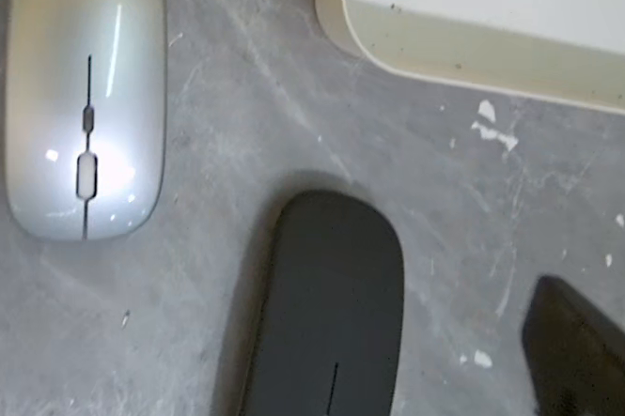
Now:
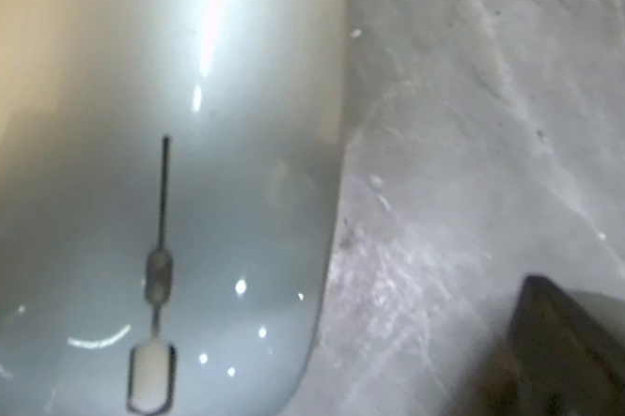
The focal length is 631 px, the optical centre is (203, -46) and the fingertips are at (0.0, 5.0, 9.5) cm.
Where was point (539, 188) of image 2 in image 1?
[282, 112]
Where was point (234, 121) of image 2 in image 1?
[120, 64]
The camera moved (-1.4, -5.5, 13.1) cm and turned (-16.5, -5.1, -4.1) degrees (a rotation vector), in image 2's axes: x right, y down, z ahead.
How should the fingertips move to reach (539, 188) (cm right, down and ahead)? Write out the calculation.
In image 1: (282, 112)
Lens distortion: small
Corrected for the turn = (282, 112) rotated by (16.5, 5.1, 4.1) degrees = (332, -65)
Disparity in y = -65 − 188 = -253 px
Pixels from centre = -65 − (-46) = -19 px
Depth = (focal length × move down − pixels from centre × move ahead) ÷ disparity = (631 × (-5.5) − (-19) × 13.1) ÷ (-253) = (-3470.5 − (-248.9)) ÷ (-253) = -3221.6 ÷ (-253) = 12.7 cm
Right of the camera ≈ 6.8 cm
Down from the camera ≈ 4.4 cm
Offset = (right, down, depth) − fingertips = (6.8, 4.4, 12.7) − (0.0, 5.0, 9.5) = (6.8, -0.6, 3.2) cm
Between the fingers? no
